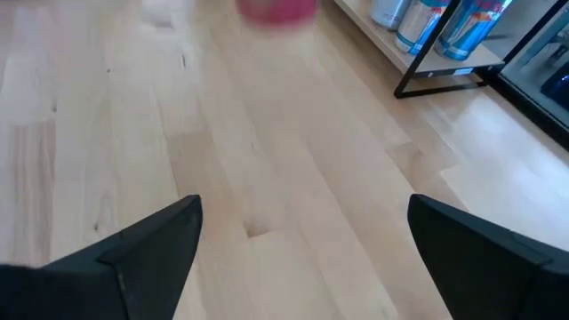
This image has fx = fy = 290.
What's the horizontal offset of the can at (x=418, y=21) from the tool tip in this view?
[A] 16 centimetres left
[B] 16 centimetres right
[B]

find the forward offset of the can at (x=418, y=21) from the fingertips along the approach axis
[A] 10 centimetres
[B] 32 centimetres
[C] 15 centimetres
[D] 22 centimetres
[B]

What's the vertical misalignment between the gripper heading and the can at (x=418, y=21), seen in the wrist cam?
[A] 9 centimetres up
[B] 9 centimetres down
[A]

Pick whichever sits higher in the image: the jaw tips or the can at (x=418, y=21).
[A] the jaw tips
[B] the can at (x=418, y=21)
[B]

